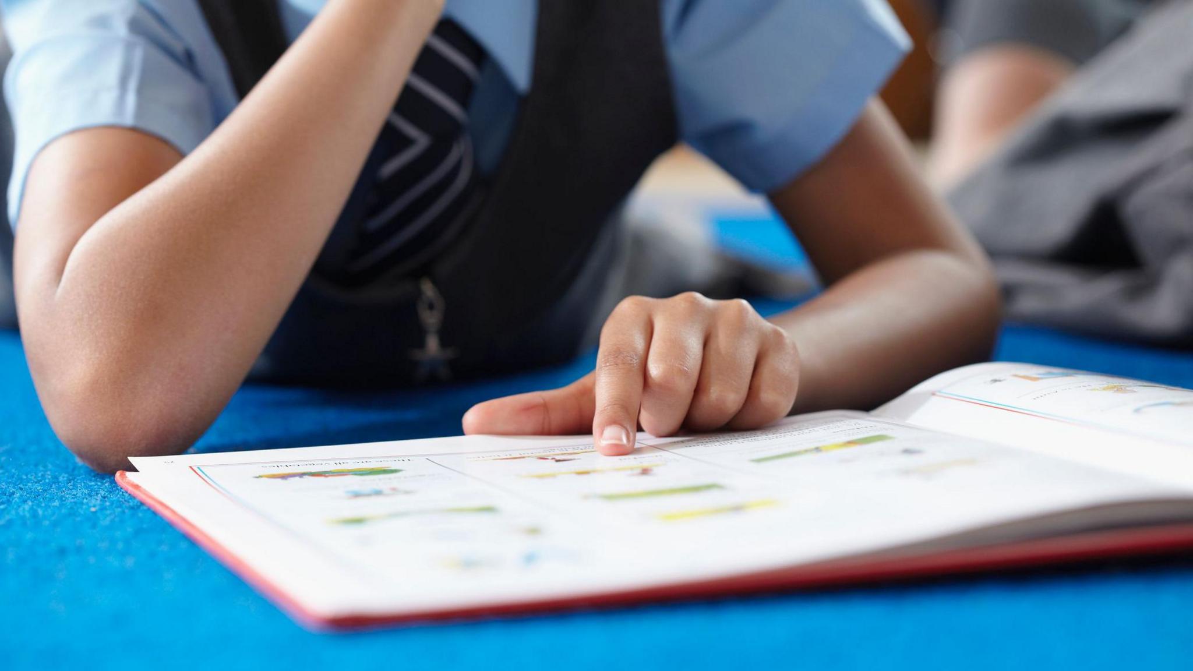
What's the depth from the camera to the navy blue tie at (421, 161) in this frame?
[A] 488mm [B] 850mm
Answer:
[B]
